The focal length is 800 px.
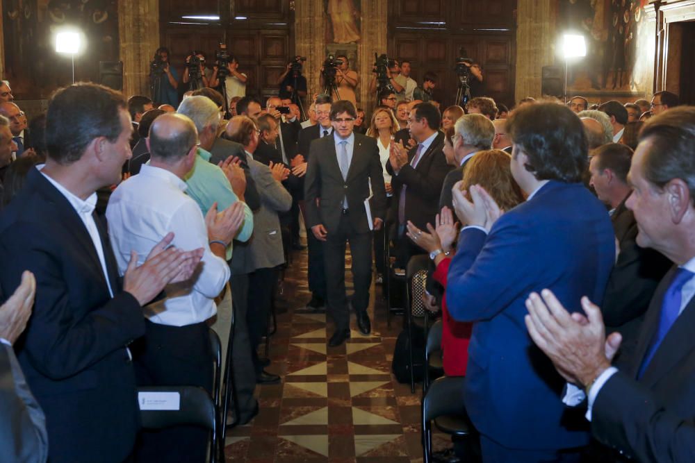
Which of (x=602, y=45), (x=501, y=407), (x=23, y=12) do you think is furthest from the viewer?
(x=602, y=45)

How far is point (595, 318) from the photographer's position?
168cm

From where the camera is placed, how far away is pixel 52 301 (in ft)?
7.23

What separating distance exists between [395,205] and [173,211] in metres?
3.98

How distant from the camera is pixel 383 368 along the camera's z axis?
5.80 meters

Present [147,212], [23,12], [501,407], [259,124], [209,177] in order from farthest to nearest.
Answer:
[23,12] > [259,124] > [209,177] > [147,212] > [501,407]

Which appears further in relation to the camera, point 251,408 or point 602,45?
point 602,45

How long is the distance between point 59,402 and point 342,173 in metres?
4.38

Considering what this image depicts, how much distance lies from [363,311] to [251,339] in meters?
1.46

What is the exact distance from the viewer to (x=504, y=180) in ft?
10.7

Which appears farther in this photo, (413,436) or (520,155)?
(413,436)

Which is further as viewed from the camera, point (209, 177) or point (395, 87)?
point (395, 87)

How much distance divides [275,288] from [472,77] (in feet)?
24.1

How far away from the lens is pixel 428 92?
41.9 ft

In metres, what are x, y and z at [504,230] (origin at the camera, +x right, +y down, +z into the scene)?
(0.48, 0.00, 2.47)

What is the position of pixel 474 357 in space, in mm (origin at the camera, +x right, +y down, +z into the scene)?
(412, 411, 2602)

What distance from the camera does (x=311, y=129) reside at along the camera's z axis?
843 cm

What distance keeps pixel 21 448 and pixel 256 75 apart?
1474cm

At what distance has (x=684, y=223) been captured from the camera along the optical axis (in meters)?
1.81

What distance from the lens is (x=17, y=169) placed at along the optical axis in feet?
11.3

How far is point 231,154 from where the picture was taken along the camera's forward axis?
4832mm

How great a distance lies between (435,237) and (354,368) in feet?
8.13

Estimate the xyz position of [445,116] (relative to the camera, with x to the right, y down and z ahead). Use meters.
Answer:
(0.90, -1.06, 7.38)
